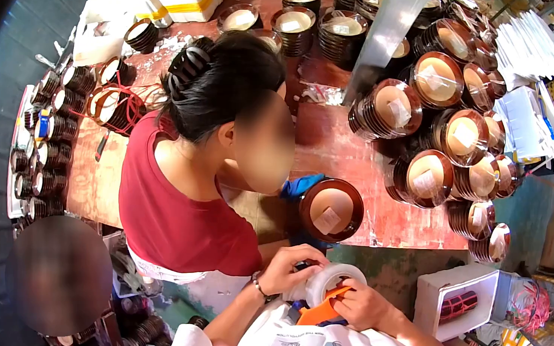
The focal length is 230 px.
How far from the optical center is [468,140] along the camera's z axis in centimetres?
48.5

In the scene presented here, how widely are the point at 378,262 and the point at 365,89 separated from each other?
1267 millimetres

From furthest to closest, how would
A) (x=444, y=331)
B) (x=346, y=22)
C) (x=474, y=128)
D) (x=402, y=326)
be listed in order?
1. (x=444, y=331)
2. (x=346, y=22)
3. (x=474, y=128)
4. (x=402, y=326)

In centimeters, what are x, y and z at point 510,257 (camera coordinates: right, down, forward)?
(236.5, 83.4, 130.8)

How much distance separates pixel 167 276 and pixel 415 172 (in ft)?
2.768

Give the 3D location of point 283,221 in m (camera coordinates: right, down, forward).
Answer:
(0.022, 0.164, 0.773)

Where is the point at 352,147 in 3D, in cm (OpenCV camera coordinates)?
(27.3, -9.6, 80.3)

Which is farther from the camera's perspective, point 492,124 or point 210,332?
point 492,124

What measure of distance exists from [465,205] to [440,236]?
183mm

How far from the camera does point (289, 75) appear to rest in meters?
0.896

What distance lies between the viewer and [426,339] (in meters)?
0.324

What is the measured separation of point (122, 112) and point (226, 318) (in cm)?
79.3

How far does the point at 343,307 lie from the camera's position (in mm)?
367

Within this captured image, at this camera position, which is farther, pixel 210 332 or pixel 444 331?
pixel 444 331

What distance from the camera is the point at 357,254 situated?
1426 millimetres

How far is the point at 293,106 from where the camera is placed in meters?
0.882

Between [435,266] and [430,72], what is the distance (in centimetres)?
154.4

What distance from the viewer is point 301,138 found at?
2.710 feet

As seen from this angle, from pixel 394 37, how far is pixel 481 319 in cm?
194.8

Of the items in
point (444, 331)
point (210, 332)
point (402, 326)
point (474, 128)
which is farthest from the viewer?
point (444, 331)

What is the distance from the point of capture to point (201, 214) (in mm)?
362

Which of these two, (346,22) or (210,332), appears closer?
(210,332)

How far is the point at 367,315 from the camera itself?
0.348m
